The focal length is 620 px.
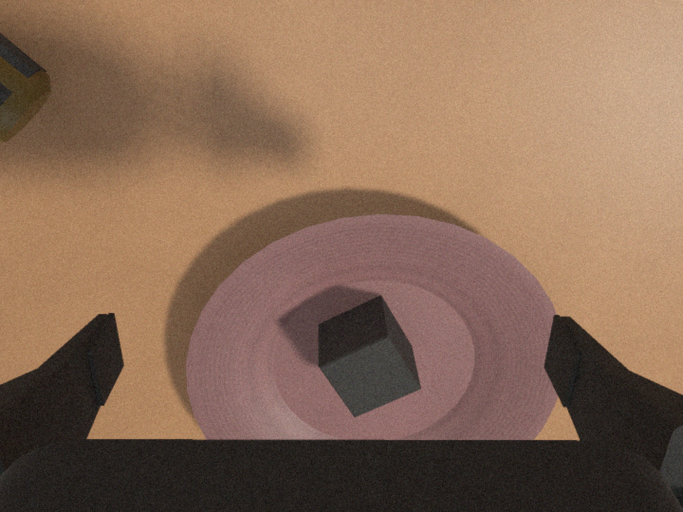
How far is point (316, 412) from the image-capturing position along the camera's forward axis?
0.253 m

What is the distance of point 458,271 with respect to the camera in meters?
0.215

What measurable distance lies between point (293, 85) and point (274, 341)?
3.75 inches

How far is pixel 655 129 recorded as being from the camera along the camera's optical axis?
0.672ft

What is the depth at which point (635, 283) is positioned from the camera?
0.764 feet

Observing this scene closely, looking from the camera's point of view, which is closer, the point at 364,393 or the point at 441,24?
the point at 441,24

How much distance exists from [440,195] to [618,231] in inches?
2.62

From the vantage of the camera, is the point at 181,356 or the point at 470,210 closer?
the point at 470,210

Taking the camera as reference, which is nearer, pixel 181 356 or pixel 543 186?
pixel 543 186

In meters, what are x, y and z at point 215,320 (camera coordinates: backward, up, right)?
(-0.218, -0.023, -0.044)

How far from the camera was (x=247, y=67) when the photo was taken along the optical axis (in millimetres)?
191

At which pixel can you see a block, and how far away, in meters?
(367,356), 0.207 meters

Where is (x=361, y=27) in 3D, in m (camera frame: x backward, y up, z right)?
(-0.187, 0.069, 0.006)

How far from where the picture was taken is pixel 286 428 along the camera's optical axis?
25.2 cm

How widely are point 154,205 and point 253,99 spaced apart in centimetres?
5.1

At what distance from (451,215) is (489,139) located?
0.096 feet

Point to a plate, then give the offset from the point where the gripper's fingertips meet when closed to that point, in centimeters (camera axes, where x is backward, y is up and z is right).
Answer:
[435,302], offset (-9.1, 0.2, 3.6)

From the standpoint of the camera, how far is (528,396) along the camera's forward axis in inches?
9.46

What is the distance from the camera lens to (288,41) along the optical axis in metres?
0.188
